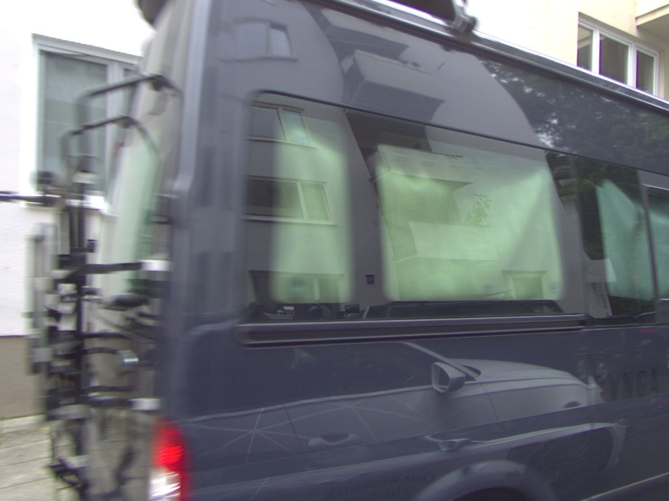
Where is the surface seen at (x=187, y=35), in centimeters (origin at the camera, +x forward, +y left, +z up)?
(122, 36, 51)

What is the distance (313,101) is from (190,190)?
1.59ft

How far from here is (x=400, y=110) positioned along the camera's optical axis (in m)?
1.53

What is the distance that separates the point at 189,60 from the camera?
3.88ft

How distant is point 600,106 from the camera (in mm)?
2203

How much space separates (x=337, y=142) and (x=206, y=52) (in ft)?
1.84

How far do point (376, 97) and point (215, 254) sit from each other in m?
0.69

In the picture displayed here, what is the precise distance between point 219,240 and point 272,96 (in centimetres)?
44

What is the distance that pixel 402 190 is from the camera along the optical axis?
1.51 m

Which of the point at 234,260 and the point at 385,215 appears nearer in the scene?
the point at 234,260

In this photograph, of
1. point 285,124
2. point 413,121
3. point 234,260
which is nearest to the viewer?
point 234,260

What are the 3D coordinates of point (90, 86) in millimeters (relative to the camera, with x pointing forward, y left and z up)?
(1358, 675, 436)

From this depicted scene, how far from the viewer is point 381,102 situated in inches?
61.0

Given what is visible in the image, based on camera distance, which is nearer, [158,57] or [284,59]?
[158,57]

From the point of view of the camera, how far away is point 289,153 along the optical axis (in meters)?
1.32

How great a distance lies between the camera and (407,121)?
1.53 m

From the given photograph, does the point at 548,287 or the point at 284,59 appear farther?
the point at 548,287

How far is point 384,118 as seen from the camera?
159 centimetres

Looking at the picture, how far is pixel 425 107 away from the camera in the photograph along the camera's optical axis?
160 cm

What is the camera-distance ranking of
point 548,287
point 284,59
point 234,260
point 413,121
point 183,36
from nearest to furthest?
point 234,260 < point 183,36 < point 284,59 < point 413,121 < point 548,287

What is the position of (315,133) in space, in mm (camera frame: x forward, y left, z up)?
(1482, 58, 334)

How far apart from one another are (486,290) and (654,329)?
889 mm

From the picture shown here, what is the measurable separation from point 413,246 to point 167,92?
820 mm
